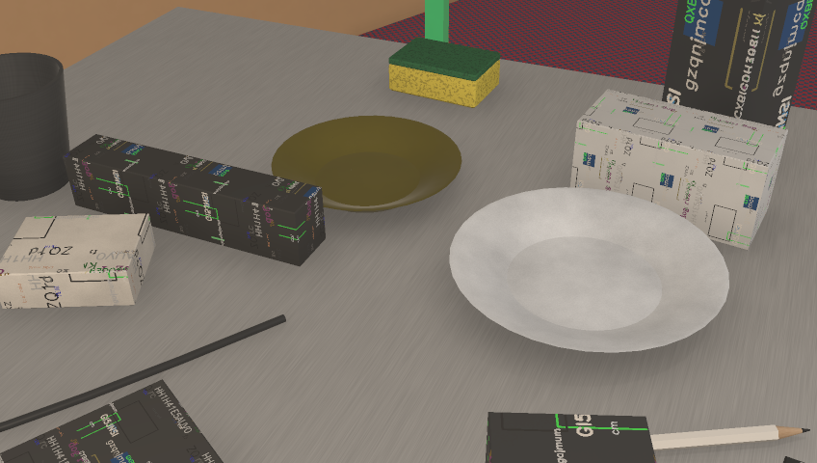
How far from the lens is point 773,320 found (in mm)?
562

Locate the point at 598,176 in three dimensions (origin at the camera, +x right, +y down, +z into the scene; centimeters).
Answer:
(14.2, -4.1, 65.8)

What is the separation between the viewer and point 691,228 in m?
0.612

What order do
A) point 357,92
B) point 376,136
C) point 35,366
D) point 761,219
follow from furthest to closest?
point 357,92 > point 376,136 > point 761,219 > point 35,366

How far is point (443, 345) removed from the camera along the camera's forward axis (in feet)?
1.793

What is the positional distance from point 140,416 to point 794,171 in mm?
541

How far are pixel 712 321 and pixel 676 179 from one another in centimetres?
11.3

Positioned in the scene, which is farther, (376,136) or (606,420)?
(376,136)

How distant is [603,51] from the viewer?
10.525 ft

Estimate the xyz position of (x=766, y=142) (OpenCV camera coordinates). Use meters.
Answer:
(0.248, -0.062, 0.613)

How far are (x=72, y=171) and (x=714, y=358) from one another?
472mm

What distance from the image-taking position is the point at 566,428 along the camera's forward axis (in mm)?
365

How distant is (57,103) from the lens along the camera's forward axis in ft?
2.193

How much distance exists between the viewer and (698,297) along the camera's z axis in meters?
0.559

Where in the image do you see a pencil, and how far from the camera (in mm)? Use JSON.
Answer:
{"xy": [723, 437], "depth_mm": 473}

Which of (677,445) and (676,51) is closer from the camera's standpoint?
(677,445)

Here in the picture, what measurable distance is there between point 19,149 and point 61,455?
0.321 metres

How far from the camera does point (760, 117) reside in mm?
683
